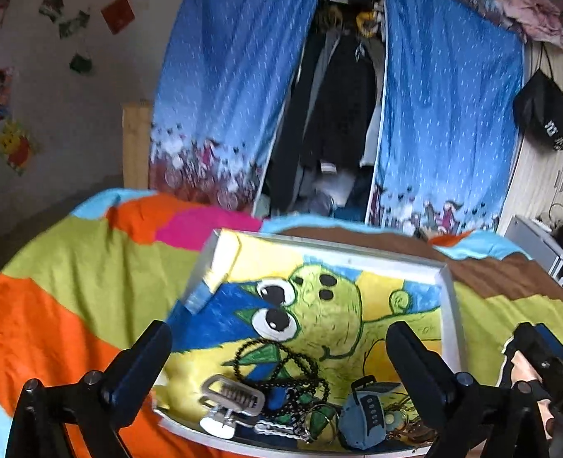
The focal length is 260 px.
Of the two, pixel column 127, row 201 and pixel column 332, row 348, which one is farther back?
Pixel column 127, row 201.
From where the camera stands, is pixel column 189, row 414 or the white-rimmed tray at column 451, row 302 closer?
Pixel column 189, row 414.
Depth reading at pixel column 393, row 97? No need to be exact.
80 cm.
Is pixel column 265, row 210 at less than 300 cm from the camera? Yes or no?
Yes.
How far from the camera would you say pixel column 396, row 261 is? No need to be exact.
34 cm.
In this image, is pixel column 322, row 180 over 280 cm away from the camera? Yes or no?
No.
